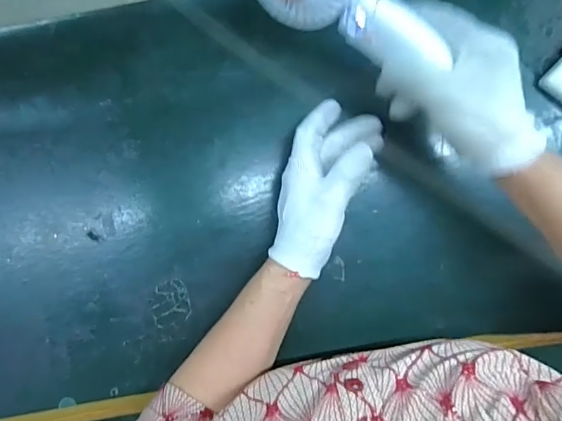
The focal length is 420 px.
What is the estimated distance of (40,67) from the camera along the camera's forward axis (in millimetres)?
391

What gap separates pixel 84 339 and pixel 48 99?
9.61 inches

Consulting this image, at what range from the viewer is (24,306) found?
0.390 meters

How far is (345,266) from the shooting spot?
437mm

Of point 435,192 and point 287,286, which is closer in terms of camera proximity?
point 287,286

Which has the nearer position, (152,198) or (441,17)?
(441,17)

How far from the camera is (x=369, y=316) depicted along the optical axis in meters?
0.444

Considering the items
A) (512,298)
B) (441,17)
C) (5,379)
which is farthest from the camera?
(512,298)

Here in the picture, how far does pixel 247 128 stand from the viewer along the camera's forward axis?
428 mm

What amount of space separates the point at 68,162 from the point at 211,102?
158 mm

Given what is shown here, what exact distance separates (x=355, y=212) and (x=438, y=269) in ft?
0.313

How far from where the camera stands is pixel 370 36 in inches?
13.64

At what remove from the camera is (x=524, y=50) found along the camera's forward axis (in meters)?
0.461

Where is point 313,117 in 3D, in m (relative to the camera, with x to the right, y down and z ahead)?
(0.027, -0.085, 0.384)

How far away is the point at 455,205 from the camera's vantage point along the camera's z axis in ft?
1.495

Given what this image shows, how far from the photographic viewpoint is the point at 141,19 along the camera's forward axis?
1.340 ft

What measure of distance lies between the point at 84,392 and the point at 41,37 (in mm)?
359

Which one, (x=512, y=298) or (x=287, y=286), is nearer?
(x=287, y=286)

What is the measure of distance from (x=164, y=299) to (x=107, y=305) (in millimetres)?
56

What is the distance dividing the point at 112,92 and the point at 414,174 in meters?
0.314

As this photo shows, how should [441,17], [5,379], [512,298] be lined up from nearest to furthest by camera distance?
[441,17] < [5,379] < [512,298]

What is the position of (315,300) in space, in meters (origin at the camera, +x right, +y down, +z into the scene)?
(0.029, 0.086, 0.431)

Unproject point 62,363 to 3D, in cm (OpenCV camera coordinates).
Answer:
(-21.2, 14.8, 39.3)
